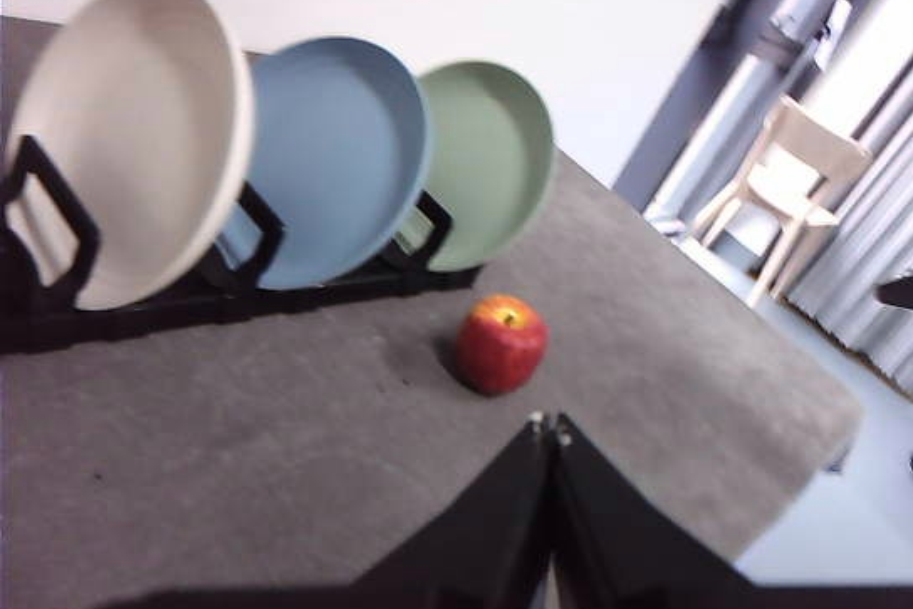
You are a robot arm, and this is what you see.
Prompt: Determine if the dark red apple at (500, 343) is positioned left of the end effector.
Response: yes

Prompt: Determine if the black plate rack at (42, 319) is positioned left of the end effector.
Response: yes

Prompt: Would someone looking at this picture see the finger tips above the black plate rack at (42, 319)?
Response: no

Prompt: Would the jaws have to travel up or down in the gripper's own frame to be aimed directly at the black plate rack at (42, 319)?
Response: down

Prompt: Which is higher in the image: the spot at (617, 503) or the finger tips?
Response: the finger tips

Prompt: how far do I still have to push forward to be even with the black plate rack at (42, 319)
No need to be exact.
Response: about 28 centimeters

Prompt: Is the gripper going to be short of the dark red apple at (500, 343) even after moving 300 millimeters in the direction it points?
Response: yes

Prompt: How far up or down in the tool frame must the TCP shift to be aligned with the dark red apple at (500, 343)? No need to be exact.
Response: 17 centimeters down

